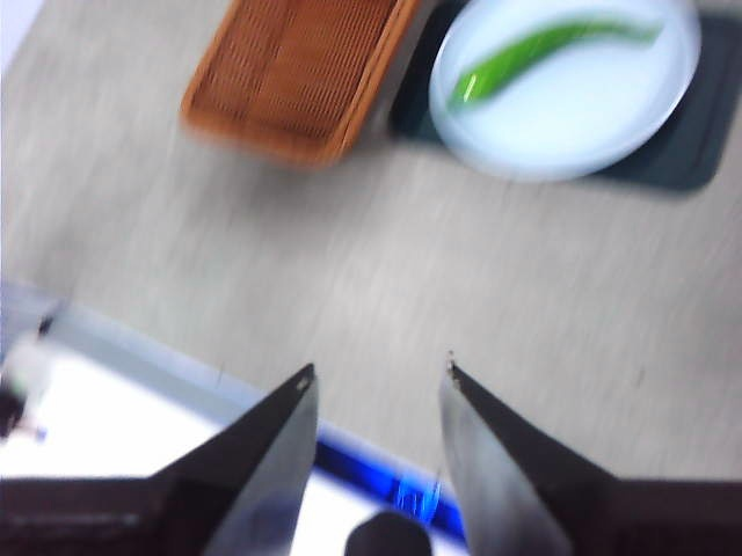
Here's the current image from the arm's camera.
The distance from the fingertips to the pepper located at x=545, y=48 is 0.397 metres.
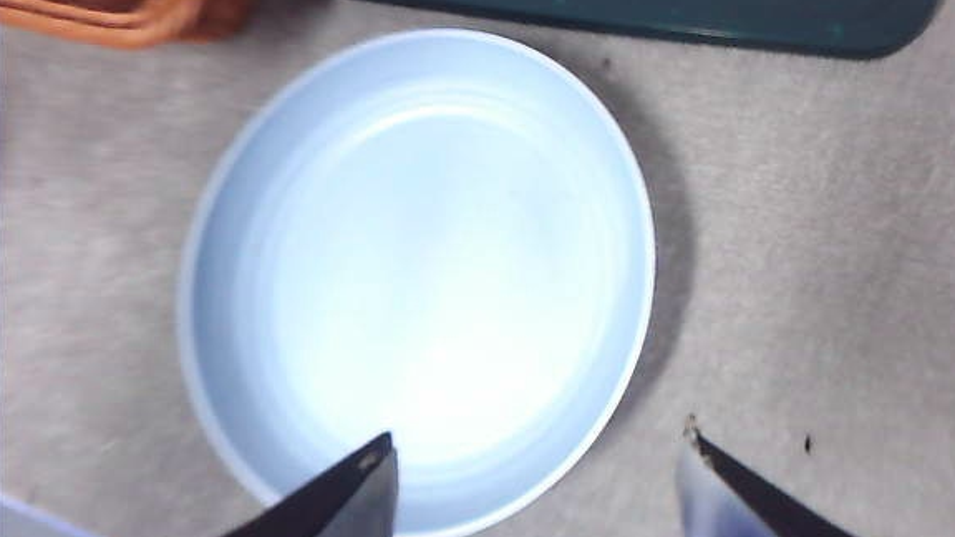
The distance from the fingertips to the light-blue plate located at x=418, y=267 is 0.202 metres.
